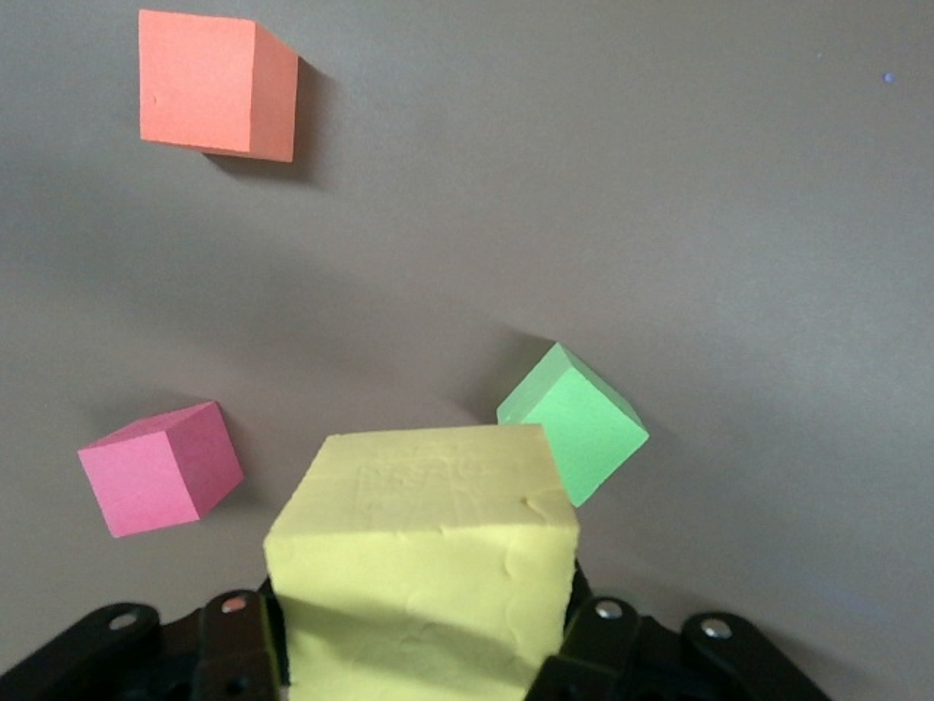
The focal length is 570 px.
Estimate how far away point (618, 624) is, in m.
0.11
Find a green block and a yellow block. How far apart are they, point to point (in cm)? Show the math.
Green block: pixel (591, 424), depth: about 30.9 cm
Yellow block: pixel (419, 548), depth: about 11.3 cm
Offset across the image: about 7.6 cm
Depth offset = 30.9 - 11.3 = 19.6 cm
Total distance = sqrt(offset across the image^2 + depth offset^2) = sqrt(7.6^2 + 19.6^2) = 21.0 cm
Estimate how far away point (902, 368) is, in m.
0.35
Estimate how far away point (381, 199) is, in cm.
34.7
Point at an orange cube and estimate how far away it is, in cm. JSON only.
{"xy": [219, 79], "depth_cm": 28.2}
